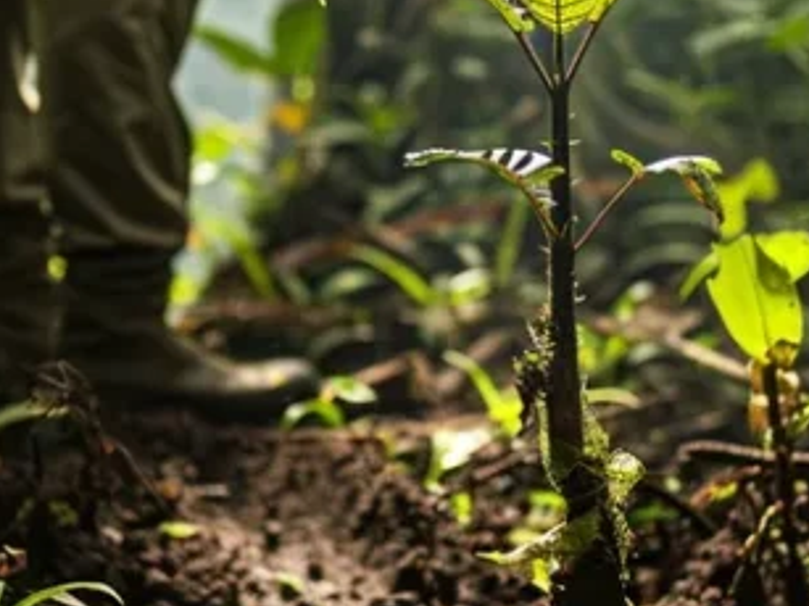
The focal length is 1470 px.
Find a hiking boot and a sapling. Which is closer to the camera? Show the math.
Hiking boot: pixel (162, 354), depth ≈ 158.7 cm
Sapling: pixel (557, 46), depth ≈ 84.3 cm
Depths: 84.3 < 158.7
Answer: sapling
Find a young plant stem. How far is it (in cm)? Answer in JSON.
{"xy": [570, 454], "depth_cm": 82.4}
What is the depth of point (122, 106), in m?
1.485
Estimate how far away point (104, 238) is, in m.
1.497
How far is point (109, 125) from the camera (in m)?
1.477
